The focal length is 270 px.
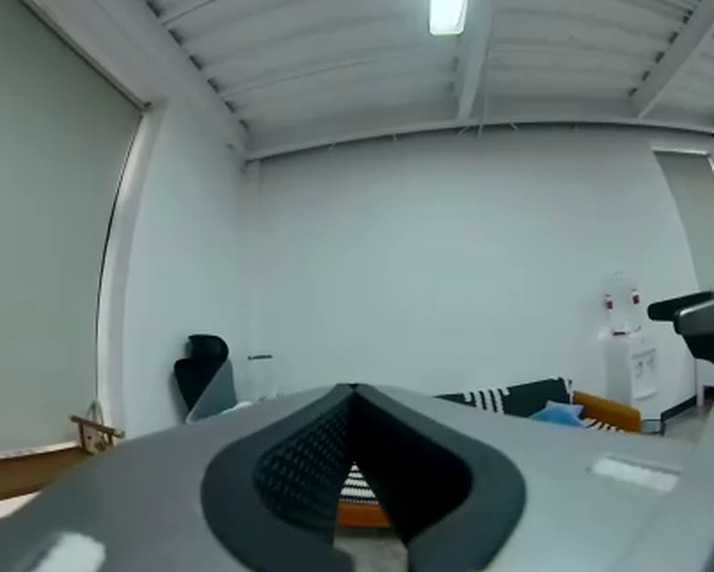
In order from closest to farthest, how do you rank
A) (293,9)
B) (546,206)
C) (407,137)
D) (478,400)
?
1. (293,9)
2. (478,400)
3. (546,206)
4. (407,137)

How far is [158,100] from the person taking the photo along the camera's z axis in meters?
1.231

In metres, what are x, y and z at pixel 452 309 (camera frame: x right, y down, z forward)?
(0.673, 0.178, 1.859)

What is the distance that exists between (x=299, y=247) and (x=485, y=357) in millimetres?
1612

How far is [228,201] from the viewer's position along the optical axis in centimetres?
193.4

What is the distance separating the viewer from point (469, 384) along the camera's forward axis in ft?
5.808

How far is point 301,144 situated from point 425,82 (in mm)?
1137

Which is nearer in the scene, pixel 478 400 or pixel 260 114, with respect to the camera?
pixel 478 400

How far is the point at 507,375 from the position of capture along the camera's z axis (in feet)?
5.709

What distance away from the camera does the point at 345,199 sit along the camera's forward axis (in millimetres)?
2080

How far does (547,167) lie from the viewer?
1.877m

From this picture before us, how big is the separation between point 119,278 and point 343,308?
140.8 cm

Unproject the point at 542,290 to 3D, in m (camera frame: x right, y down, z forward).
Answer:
(1.376, 0.062, 1.780)

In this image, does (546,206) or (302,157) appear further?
(302,157)

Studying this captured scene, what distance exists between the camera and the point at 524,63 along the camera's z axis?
140.1cm

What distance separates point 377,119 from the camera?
1943 millimetres

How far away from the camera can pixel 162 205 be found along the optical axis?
1280 millimetres

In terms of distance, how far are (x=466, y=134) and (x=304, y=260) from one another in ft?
5.799

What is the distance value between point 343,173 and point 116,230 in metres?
1.692

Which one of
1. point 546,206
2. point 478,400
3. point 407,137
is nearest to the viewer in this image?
point 478,400

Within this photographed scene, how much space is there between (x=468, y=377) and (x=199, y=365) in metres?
1.729

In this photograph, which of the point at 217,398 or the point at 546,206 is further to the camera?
the point at 546,206

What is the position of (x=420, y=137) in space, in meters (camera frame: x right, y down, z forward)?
(0.557, -1.276, 2.073)
